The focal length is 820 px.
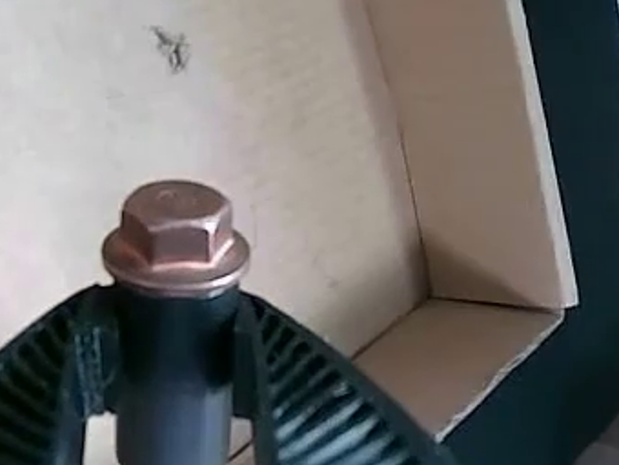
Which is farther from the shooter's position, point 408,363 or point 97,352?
point 408,363

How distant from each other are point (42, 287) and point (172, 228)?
0.113 m

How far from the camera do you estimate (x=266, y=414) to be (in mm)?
100

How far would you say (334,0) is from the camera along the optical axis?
0.936ft

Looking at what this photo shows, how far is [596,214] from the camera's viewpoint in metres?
0.424

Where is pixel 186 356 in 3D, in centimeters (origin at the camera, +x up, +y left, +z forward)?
(-1.7, 1.7, 11.7)

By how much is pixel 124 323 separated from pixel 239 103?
149 millimetres

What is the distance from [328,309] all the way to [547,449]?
15.7cm

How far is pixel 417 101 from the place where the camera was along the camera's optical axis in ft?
1.003

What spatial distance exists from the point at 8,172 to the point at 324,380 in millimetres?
129

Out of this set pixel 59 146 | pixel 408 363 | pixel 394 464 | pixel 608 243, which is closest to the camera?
pixel 394 464

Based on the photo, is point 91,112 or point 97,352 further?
point 91,112

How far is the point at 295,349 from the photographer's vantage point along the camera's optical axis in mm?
111

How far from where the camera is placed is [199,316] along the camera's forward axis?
115 mm

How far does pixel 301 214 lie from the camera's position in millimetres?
280

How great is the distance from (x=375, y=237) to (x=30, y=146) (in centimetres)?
14.3

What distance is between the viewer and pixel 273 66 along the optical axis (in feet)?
0.875

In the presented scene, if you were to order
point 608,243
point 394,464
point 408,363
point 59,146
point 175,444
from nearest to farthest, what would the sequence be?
point 394,464 → point 175,444 → point 59,146 → point 408,363 → point 608,243

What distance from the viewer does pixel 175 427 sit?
0.124 m

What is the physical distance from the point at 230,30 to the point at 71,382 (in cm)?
17.2

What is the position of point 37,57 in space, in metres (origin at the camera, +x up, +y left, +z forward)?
(0.045, 0.070, 0.206)

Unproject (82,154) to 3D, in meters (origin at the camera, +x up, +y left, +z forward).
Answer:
(0.021, 0.061, 0.217)

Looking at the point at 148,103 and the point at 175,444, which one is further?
the point at 148,103
